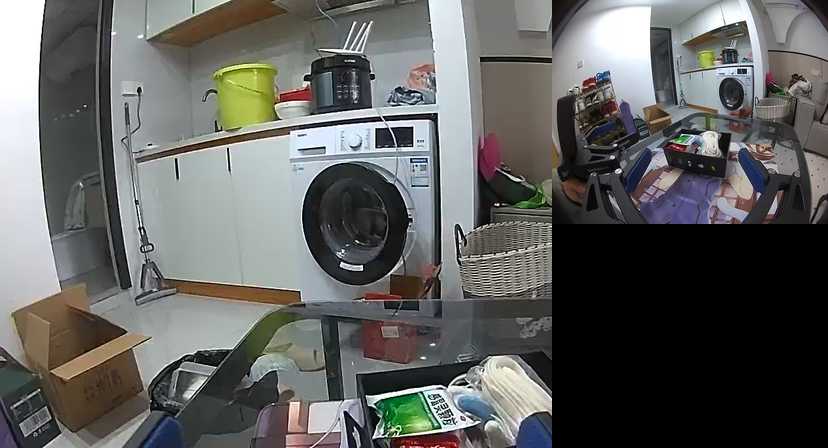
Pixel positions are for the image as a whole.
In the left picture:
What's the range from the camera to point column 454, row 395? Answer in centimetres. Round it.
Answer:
Approx. 26 centimetres.
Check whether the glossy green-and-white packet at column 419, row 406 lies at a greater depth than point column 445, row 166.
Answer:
No.
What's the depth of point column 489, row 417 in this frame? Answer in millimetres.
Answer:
Approx. 233 millimetres.
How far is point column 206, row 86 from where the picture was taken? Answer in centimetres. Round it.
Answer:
Approx. 267 centimetres.
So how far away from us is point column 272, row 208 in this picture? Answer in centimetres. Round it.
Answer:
Approx. 190 centimetres.
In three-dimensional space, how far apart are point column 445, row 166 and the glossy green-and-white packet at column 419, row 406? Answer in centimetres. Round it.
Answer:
Approx. 130 centimetres.
